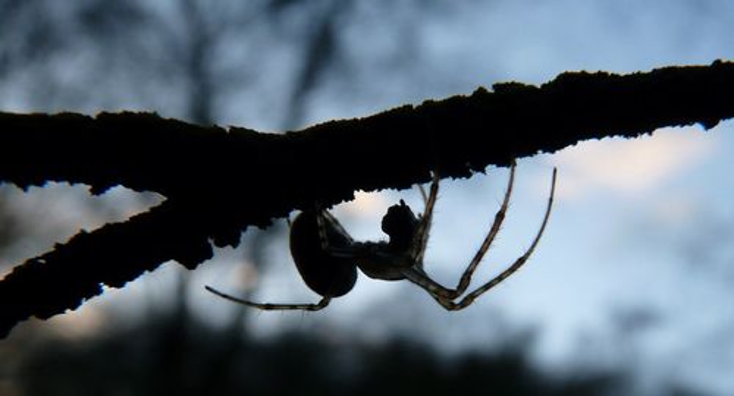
Please estimate the real-world length of the spider at <388, 255>, taking its longest visible dimension. I need it in centimeters.
2.3
Depth of the spider at <388, 255> from the viewer, in centimeters?
8.1
